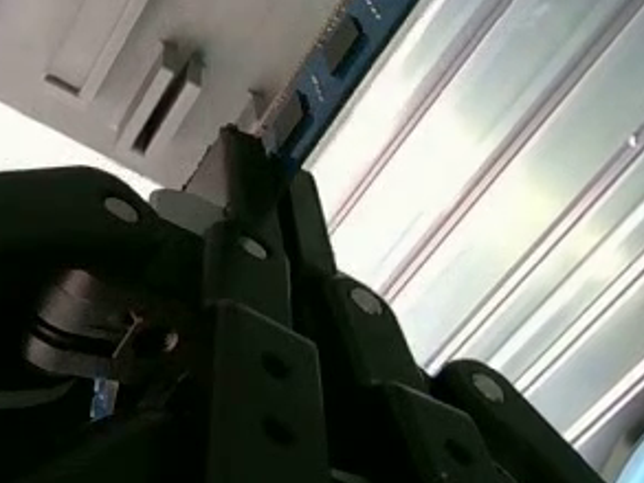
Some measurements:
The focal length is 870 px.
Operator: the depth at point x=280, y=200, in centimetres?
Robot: I'd say 15.0 cm.
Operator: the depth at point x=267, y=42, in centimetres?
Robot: I'd say 30.0 cm.
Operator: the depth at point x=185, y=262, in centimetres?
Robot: I'd say 11.9 cm.
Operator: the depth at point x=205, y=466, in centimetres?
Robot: I'd say 7.7 cm.
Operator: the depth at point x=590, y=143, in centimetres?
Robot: I'd say 34.0 cm.
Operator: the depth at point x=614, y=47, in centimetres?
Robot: I'd say 32.2 cm.
